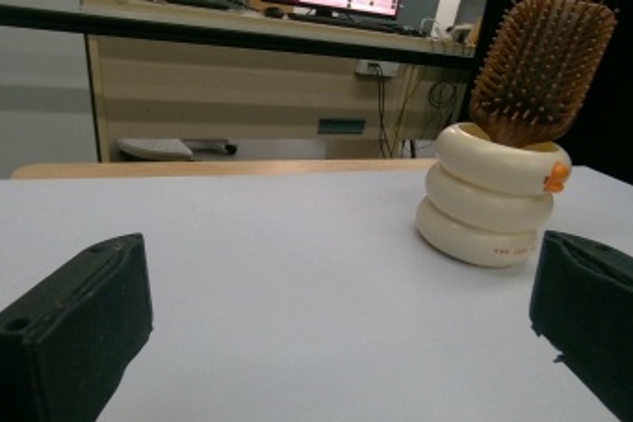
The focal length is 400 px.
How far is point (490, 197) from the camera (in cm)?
30.4
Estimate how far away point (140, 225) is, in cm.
32.2
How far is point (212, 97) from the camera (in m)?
1.41
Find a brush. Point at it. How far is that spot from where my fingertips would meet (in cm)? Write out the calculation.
Where the fingertips would meet: at (331, 250), depth ≈ 11.4 cm
Brush: at (552, 38), depth ≈ 31.3 cm
Ahead = object depth − fingertip depth = 31.3 − 11.4 = 19.9 cm
Right of the fingertips ≈ 19.0 cm
Down from the fingertips ≈ -15.3 cm
Distance = √(ahead² + right² + down²) = √(19.9² + 19.0² + (-15.3)²) = 31.5 cm
